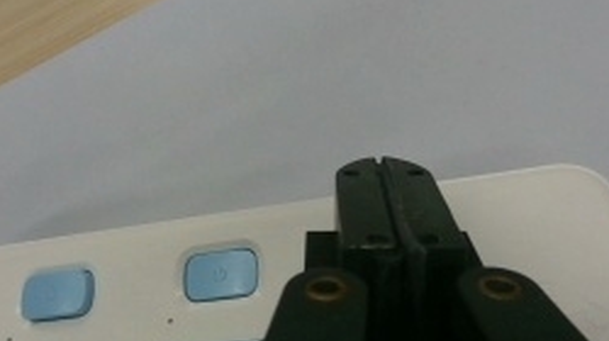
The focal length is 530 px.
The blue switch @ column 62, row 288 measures 1 centimeter across.
